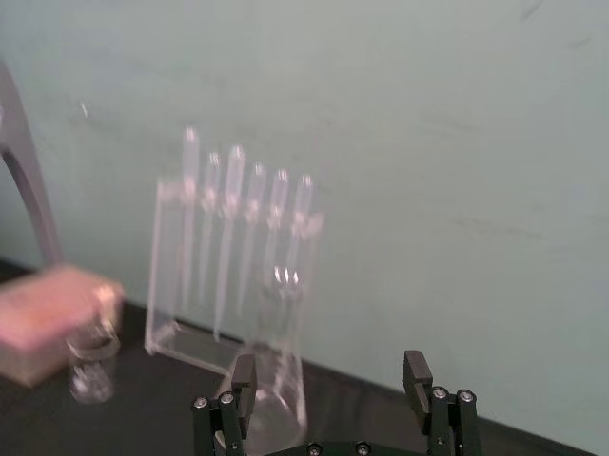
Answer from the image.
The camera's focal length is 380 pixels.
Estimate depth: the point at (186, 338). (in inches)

17 in.

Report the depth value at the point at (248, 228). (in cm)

37 cm.

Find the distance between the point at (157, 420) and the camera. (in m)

0.33 m.

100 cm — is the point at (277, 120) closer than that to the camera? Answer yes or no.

Yes.

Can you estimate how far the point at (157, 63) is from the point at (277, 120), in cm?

25 cm.

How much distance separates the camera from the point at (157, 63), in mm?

679 mm.

